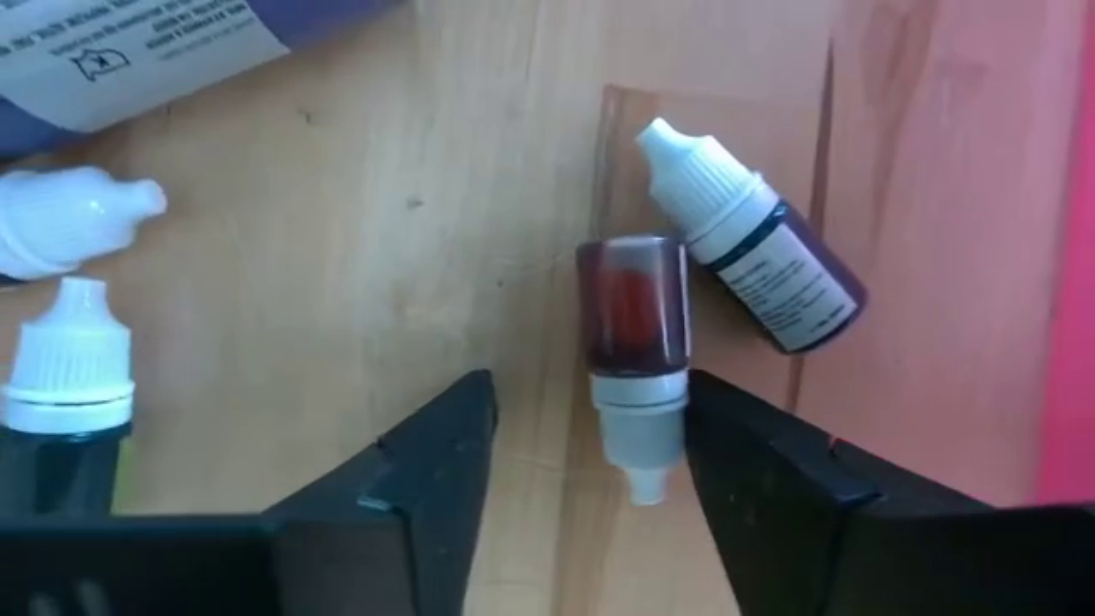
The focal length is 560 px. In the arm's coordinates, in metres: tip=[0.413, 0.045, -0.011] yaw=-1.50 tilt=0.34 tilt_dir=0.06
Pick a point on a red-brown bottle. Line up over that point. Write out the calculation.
Red-brown bottle: pixel (633, 325)
Going straight down, the gripper lands at: (600, 403)
Offset right in the image ≈ 0.003 m
Offset up in the image ≈ 0.017 m
Image right, in the arm's axes = (cos(yaw), sin(yaw)) = (cos(-1.50), sin(-1.50)) = (0.071, -0.997)
Image up, in the arm's axes = (-sin(yaw), cos(yaw)) = (0.997, 0.071)
Move = offset right * image right + offset up * image up = 0.003 * (0.071, -0.997) + 0.017 * (0.997, 0.071) = (0.017, -0.002) m
New position = tip + move = (0.413, 0.045) + (0.017, -0.002) = (0.430, 0.043) m
Distance to move = sqrt(0.017^2 + (-0.002)^2) = 0.017 m
Lined up before moving (within 0.02 m)? 0.017 < 0.02, so yes
